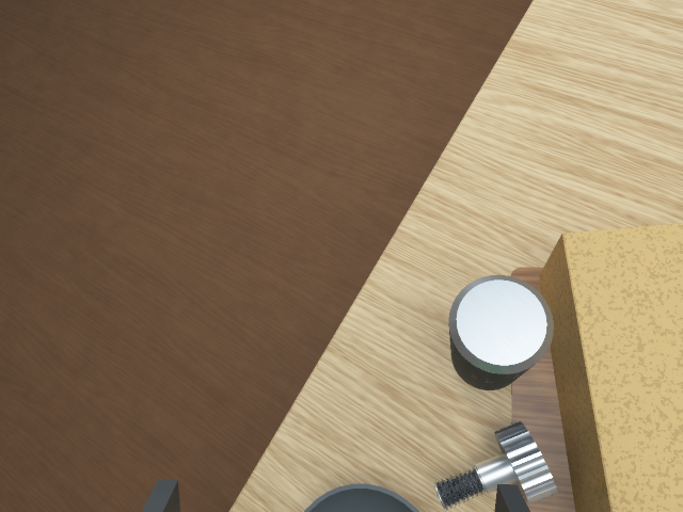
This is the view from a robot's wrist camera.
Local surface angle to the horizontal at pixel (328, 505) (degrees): 58
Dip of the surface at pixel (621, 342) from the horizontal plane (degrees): 0
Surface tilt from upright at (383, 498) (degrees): 33
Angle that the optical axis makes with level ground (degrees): 67
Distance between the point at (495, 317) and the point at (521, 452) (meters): 0.114
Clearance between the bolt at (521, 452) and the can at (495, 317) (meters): 0.025
